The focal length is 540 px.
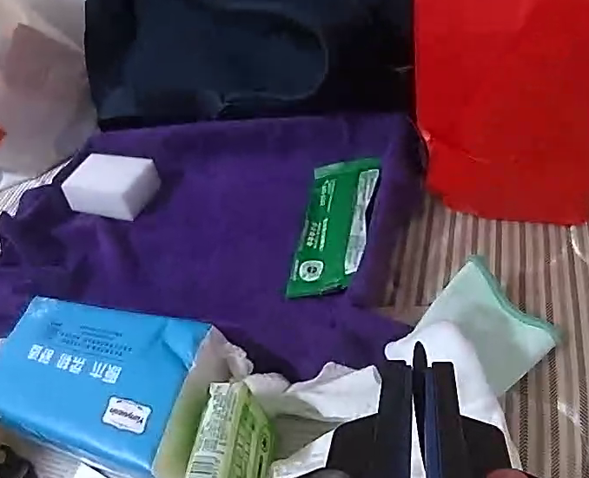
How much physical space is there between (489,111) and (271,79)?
238 millimetres

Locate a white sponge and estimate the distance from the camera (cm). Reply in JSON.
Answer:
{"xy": [109, 186], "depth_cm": 44.3}

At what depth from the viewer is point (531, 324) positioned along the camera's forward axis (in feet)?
0.861

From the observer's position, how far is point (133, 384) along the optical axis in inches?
10.06

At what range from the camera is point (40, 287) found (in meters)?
0.390

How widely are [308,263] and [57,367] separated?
174 mm

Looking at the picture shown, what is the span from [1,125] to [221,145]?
27.6 cm

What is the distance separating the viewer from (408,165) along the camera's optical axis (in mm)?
365

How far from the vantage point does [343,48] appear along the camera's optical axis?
1.165 feet

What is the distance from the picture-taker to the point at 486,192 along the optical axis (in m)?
0.326

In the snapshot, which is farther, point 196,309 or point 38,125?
point 38,125

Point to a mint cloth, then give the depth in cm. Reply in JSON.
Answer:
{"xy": [490, 318], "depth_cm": 26.6}

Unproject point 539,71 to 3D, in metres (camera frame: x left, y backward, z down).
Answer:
(-0.127, -0.253, -0.091)

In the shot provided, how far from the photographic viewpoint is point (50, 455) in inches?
12.21

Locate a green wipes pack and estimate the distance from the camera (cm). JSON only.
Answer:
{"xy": [338, 227], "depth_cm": 36.2}

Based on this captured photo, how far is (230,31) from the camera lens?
1.629 ft

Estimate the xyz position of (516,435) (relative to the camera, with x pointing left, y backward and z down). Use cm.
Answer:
(-10.7, -23.7, 10.0)

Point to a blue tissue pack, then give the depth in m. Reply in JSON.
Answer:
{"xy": [95, 379], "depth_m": 0.264}

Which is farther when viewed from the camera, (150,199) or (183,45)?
(183,45)

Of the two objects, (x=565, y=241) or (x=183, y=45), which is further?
(x=183, y=45)

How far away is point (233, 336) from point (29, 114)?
0.405 m

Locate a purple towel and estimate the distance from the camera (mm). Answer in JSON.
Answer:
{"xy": [234, 214], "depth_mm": 418}
